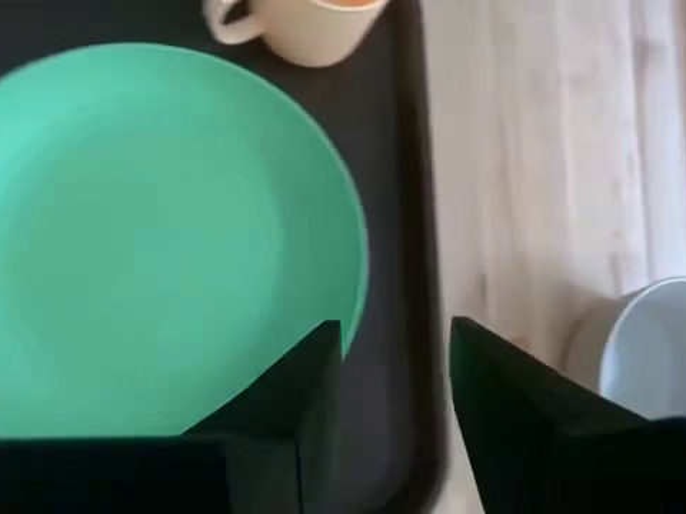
aim check on the cup at (x=313, y=30), tolerance 0.046 m
Answer: No
Is the cream handle located at the right of the gripper, in this picture?
Answer: No
Is the plate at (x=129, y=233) left or right of the gripper, and by how much?
Answer: About 0.148 m to the left.
Before grasping, in my camera's picture, do I need to go up or down to point straight at the cream handle?
Answer: Camera frame says up.
